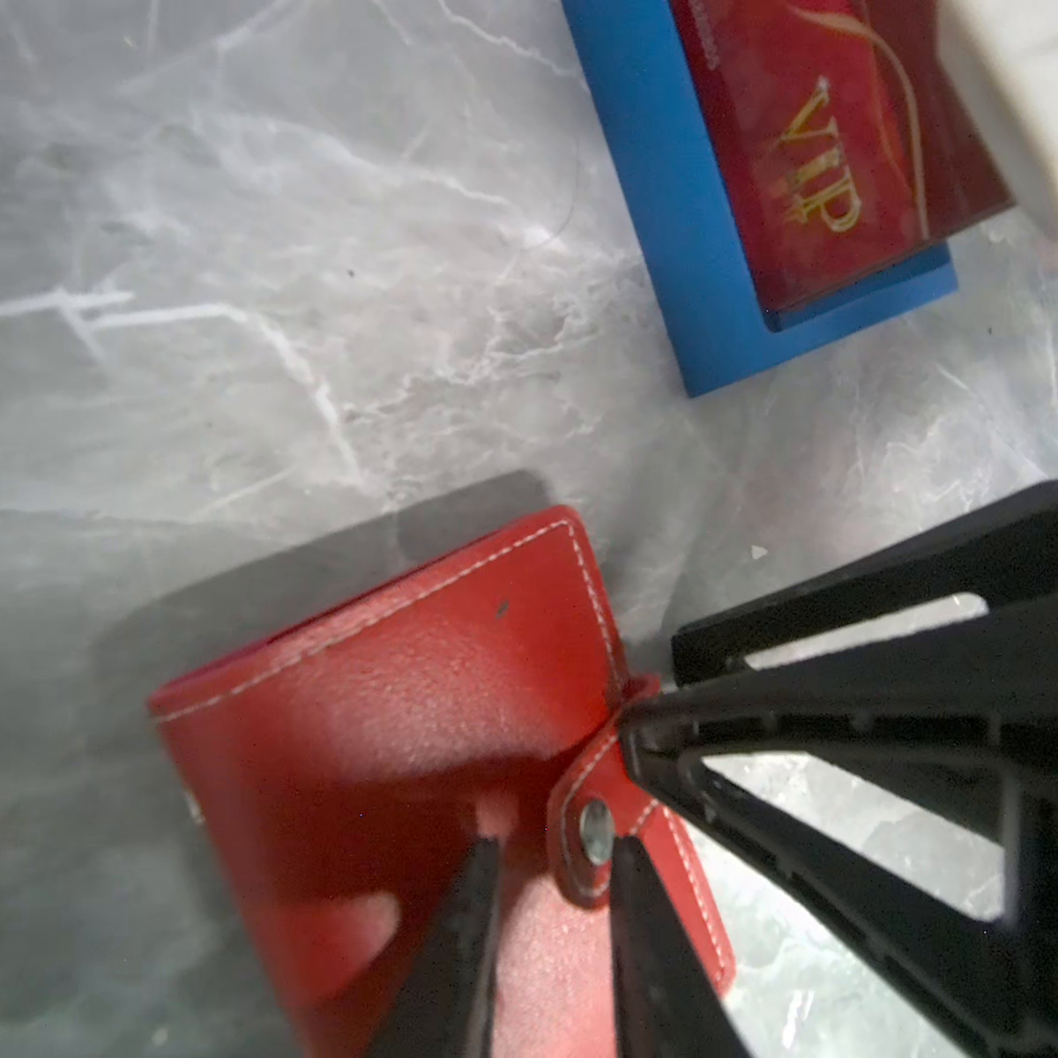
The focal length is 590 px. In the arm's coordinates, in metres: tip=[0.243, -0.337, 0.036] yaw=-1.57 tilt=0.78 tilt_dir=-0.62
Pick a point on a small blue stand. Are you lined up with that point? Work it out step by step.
Small blue stand: at (731, 339)
Where the gripper would land if lowered vertically: (522, 851)
Offset right in the picture: about 0.051 m
Offset up in the picture: about 0.099 m
Picture right, in the arm's axes = (cos(yaw), sin(yaw)) = (cos(-1.57), sin(-1.57)) = (0.001, -1.000)
Picture up, in the arm's axes = (-sin(yaw), cos(yaw)) = (1.000, 0.001)
Move = offset right * picture right + offset up * picture up = 0.051 * (0.001, -1.000) + 0.099 * (1.000, 0.001) = (0.099, -0.051) m
Target = tip + move = (0.243, -0.337) + (0.099, -0.051) = (0.342, -0.388) m
Length of the move = sqrt(0.099^2 + (-0.051)^2) = 0.111 m
Lined up (within 0.02 m)? 0.111 >= 0.02, so no
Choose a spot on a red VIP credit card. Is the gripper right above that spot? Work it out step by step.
Red VIP credit card: at (854, 163)
Where the gripper would land if lowered vertically: (522, 851)
Offset right in the picture: about 0.064 m
Offset up in the picture: about 0.129 m
Picture right, in the arm's axes = (cos(yaw), sin(yaw)) = (cos(-1.57), sin(-1.57)) = (0.001, -1.000)
Picture up, in the arm's axes = (-sin(yaw), cos(yaw)) = (1.000, 0.001)
Move = offset right * picture right + offset up * picture up = 0.064 * (0.001, -1.000) + 0.129 * (1.000, 0.001) = (0.129, -0.064) m
Target = tip + move = (0.243, -0.337) + (0.129, -0.064) = (0.372, -0.401) m
Length of the move = sqrt(0.129^2 + (-0.064)^2) = 0.144 m
Lined up (within 0.02 m)? 0.144 >= 0.02, so no
